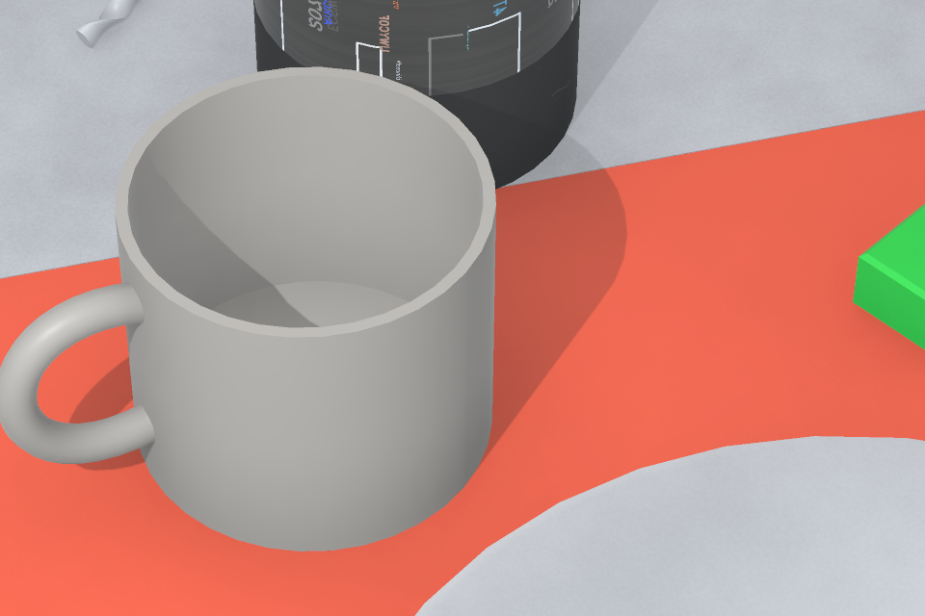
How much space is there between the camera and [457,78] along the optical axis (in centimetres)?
89.1

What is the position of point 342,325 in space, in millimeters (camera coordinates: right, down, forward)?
(-27, 4, 788)

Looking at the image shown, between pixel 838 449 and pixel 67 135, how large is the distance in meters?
0.238

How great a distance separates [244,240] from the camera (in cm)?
88.1

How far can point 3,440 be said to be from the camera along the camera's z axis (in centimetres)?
86.6

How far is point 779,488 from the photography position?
835mm

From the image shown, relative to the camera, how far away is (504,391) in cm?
87.8

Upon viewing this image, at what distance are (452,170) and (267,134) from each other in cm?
4.9

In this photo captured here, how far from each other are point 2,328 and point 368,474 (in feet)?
0.402

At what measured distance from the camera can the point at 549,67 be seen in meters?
0.911

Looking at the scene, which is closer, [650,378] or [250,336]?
[250,336]

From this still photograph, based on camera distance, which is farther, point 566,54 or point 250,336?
point 566,54

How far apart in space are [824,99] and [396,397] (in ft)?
0.655

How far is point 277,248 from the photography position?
0.888m

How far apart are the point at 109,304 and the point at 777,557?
0.171 meters

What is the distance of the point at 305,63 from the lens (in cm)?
90.0

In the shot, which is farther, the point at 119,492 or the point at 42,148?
the point at 42,148

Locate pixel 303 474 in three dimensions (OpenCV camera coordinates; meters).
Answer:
(-0.038, 0.040, 0.821)

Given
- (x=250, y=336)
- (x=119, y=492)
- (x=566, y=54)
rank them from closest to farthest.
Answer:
1. (x=250, y=336)
2. (x=119, y=492)
3. (x=566, y=54)

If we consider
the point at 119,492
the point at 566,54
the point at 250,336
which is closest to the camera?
the point at 250,336

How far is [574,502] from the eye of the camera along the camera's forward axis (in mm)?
827

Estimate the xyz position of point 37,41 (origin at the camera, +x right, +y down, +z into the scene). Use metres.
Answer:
(-0.119, -0.075, 0.966)

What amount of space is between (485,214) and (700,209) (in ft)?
0.411
